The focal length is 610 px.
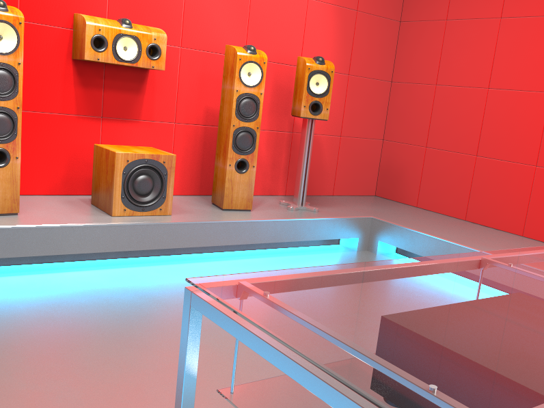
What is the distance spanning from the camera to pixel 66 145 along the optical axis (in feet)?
12.5

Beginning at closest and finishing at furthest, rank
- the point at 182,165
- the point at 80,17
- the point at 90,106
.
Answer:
the point at 80,17 → the point at 90,106 → the point at 182,165

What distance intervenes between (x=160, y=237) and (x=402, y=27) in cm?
296

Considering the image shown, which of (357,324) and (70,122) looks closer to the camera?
(357,324)

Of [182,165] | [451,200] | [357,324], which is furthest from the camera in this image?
[451,200]

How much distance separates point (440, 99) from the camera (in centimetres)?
480

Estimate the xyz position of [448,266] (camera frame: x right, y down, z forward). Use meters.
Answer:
(0.38, 0.13, 1.27)

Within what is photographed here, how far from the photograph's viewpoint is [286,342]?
2.55 feet

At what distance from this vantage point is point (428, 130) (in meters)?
4.90

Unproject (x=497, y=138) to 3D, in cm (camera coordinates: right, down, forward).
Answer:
(164, -48, 438)

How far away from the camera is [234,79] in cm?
380

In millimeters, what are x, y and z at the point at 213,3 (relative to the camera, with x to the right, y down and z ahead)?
(-391, -1351, 4155)

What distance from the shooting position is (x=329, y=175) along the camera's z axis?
505cm

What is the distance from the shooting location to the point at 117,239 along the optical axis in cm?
326

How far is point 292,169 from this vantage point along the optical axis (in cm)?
482

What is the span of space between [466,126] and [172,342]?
10.2ft

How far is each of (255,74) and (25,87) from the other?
135 centimetres

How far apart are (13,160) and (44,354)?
1.29m

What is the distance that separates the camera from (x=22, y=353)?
219 cm

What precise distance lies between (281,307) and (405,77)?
4.51 metres

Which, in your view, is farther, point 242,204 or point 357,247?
point 357,247

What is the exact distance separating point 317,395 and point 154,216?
2.91 meters

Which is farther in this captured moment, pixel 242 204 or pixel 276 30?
pixel 276 30
